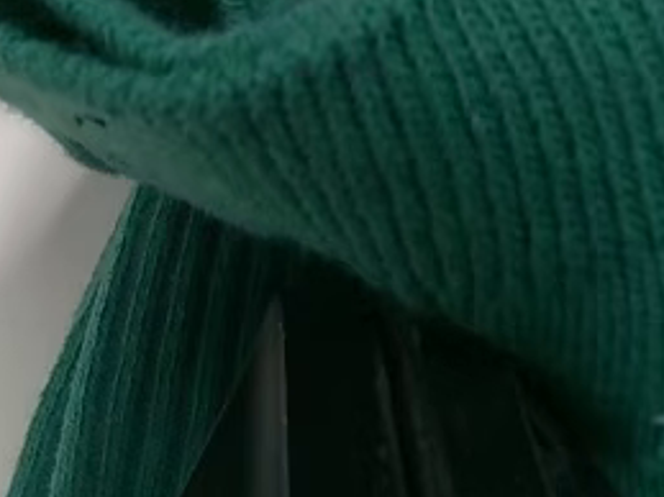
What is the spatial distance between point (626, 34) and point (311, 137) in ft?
0.060

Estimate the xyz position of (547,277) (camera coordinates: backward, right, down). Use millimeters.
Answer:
(-63, 13, 2)

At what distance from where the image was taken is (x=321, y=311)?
71 mm

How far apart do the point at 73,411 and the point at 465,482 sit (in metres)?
0.035

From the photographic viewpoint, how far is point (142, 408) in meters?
0.081

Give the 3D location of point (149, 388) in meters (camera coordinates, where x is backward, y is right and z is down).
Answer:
(-0.082, -0.015, 0.011)

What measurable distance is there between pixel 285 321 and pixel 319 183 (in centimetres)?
1.6

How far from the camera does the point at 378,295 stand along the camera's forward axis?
0.239 feet

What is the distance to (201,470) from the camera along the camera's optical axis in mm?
67

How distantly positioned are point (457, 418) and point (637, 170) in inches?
0.75

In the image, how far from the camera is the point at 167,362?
8.3cm

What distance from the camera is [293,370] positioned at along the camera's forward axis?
6.6 centimetres

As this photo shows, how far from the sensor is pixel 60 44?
55 millimetres

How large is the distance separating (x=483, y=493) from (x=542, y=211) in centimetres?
1.7

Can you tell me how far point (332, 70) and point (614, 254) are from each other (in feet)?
0.070

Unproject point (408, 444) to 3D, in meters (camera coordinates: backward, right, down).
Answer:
(-0.064, 0.005, 0.012)

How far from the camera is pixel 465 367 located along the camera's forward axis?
6.8cm

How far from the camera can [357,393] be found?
66 mm
